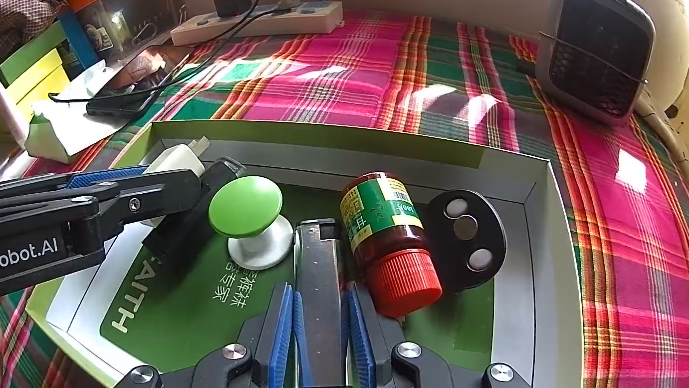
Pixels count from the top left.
1. Could you tell me whether the red-capped bottle would fit into a gap 52mm wide? Answer yes or no.
yes
2. What's the as-the-crow-flies distance from the red-capped bottle located at 381,221 to the plaid cloth located at 414,75? No need to be exact.
191mm
